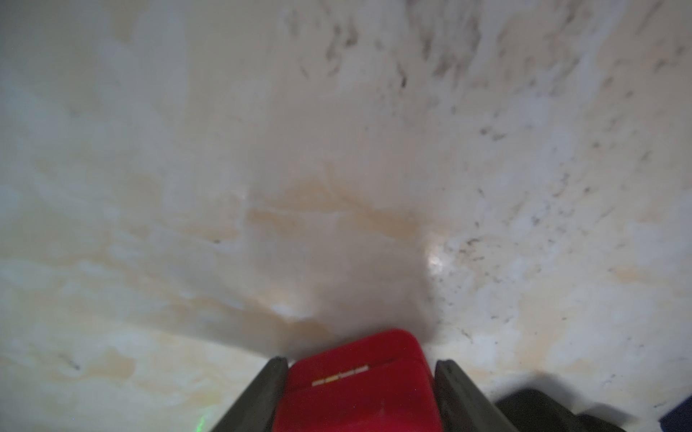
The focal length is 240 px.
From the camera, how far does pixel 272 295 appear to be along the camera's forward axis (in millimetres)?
81

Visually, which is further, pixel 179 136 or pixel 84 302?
pixel 84 302

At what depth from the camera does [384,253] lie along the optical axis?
0.07 meters

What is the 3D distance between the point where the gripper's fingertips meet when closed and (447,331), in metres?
0.04

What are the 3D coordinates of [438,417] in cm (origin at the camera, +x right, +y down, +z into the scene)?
(2.4, 5.0, 6.9)

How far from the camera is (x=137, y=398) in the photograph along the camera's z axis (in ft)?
0.34

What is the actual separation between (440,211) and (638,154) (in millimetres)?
54

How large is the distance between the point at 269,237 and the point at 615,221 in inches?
4.20

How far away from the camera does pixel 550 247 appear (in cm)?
7.9

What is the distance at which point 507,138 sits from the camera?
6.0cm

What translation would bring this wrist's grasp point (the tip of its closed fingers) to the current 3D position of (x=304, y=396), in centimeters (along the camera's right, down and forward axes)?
(-1.6, -0.1, -2.0)

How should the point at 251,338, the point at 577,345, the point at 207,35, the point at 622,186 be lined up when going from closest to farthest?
the point at 207,35
the point at 622,186
the point at 251,338
the point at 577,345

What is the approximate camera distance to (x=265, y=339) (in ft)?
0.30

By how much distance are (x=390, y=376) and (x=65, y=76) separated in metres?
0.10

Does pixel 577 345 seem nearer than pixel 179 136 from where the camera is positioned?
No

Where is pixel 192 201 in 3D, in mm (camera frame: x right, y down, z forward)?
(-42, -7, 62)

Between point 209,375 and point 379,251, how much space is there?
0.09m

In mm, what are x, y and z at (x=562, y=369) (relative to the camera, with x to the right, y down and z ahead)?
(105, 66, 121)

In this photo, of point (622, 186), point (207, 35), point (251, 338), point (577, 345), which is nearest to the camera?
point (207, 35)

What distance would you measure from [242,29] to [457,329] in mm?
110

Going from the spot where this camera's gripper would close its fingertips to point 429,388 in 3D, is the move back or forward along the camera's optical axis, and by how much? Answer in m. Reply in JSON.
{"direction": "back", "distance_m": 0.022}

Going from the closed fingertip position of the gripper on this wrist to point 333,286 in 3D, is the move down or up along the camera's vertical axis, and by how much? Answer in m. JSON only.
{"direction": "up", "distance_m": 0.033}

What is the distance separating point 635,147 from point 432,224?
5.5cm

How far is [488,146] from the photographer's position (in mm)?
61

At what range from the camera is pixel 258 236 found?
0.226ft

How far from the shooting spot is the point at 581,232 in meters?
0.08
